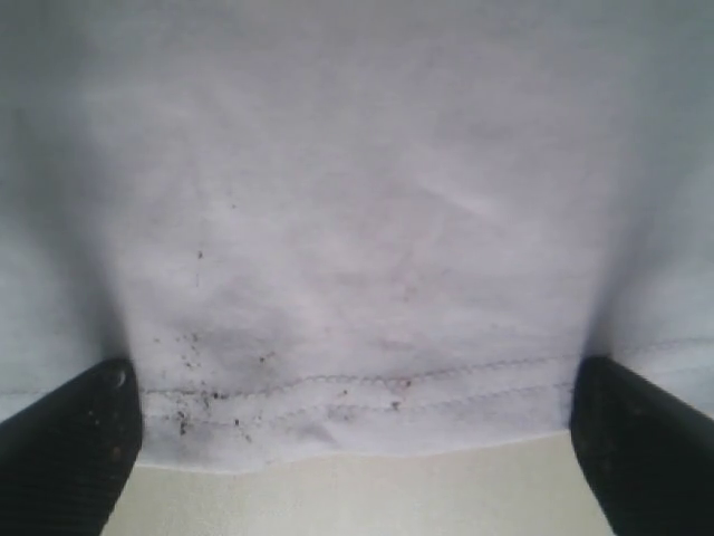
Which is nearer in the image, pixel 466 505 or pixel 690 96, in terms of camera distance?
pixel 690 96

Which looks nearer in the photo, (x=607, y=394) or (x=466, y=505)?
(x=607, y=394)

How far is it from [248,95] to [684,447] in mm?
93

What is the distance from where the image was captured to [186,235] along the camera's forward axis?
11.0cm

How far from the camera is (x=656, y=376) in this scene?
11.9 cm

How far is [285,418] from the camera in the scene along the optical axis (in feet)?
0.390

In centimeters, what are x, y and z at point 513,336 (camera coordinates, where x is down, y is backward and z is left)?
(1.9, -11.6, -3.4)

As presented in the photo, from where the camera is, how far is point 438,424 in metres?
0.121

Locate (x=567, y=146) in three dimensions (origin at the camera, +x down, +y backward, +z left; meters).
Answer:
(-0.019, -0.105, -0.040)

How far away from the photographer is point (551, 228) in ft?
0.360

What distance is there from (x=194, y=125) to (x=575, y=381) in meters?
0.094

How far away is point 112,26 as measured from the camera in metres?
0.100

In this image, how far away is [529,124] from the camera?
10.4cm

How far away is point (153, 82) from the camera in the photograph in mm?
102

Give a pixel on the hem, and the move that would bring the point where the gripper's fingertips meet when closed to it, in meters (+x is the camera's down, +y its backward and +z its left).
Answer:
(357, 403), offset (0.000, 0.001, 0.001)

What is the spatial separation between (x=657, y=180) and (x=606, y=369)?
0.125 ft

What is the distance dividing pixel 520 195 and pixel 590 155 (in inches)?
0.58
